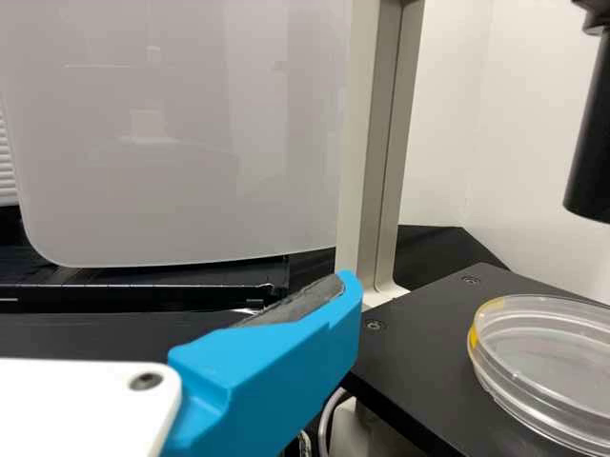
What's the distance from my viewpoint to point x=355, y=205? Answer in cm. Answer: 27.6 cm.
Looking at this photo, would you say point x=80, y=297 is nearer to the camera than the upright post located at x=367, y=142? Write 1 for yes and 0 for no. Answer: 0
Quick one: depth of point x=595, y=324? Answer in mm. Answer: 204 mm.
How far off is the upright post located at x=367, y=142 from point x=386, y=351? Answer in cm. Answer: 12.5 cm.
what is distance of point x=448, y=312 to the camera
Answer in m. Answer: 0.237 m.
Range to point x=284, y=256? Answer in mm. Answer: 385 mm.
